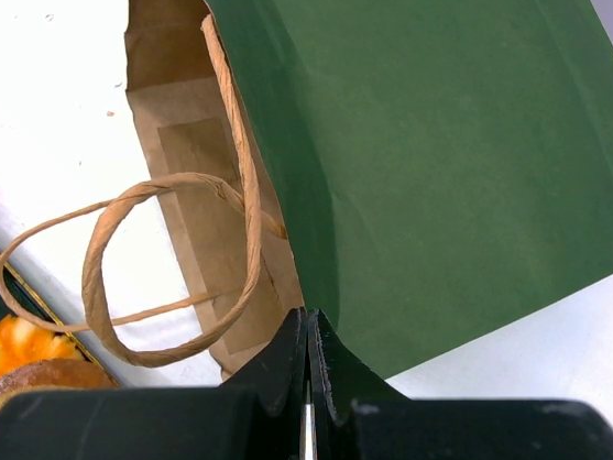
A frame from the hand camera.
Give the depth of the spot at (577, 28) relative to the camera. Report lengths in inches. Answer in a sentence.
It's about 10.3 inches away.

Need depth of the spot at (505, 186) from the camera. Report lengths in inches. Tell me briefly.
About 9.3 inches.

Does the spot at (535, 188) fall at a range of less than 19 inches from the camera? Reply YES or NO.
YES

